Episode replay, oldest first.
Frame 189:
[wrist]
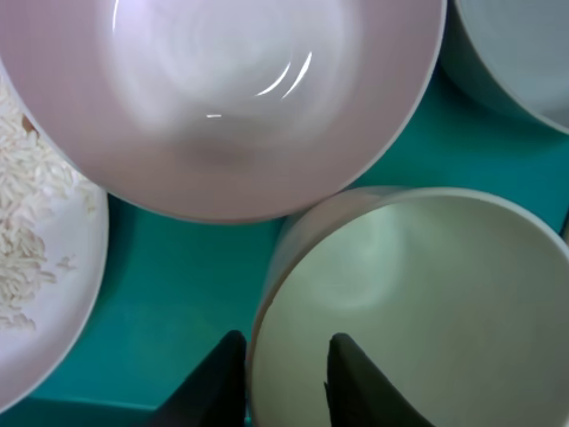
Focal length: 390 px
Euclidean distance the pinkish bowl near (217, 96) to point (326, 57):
43 mm
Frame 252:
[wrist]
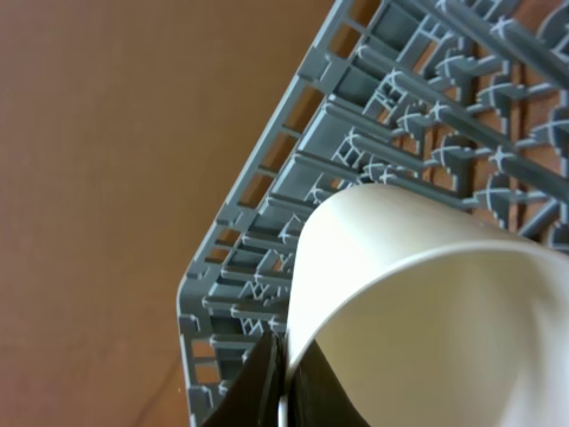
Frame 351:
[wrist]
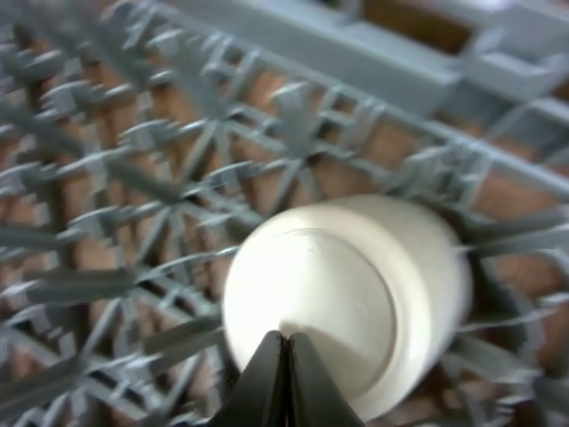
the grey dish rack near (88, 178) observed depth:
227 mm
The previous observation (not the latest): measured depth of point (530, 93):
263 mm
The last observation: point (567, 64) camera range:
133 mm
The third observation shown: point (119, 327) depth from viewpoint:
208 mm
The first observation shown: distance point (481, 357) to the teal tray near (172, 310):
117 mm
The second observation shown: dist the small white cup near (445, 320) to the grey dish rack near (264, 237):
358 mm
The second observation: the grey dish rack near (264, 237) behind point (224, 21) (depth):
106 mm
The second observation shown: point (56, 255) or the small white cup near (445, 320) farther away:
point (56, 255)
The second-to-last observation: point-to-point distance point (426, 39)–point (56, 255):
485 mm
